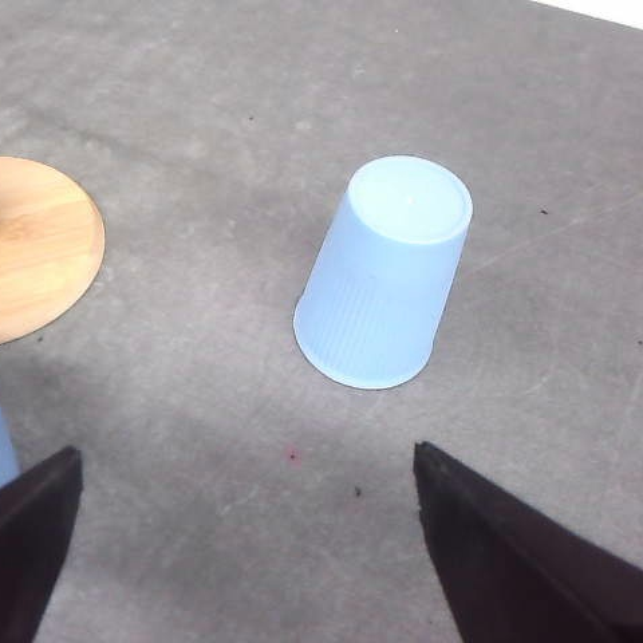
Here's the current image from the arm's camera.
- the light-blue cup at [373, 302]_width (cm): 6.6
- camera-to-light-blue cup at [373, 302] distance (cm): 29.0
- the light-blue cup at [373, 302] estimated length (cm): 12.5
